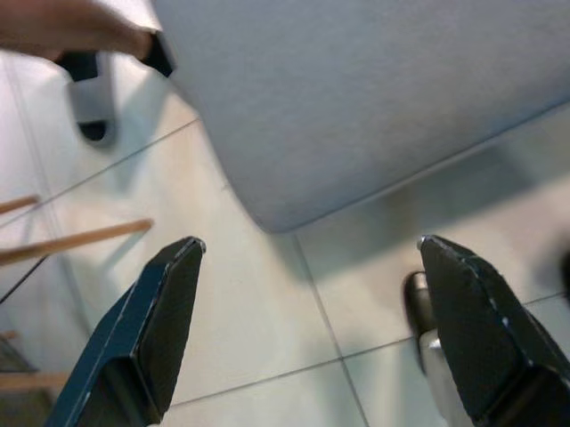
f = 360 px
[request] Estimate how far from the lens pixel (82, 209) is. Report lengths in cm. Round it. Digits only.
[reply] 93
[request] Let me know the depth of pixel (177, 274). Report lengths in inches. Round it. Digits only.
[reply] 3
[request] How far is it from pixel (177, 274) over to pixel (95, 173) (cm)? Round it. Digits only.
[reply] 96
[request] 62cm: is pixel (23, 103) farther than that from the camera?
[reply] Yep
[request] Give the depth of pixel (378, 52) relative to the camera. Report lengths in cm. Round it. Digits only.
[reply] 32
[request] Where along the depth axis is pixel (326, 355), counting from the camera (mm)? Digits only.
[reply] 718
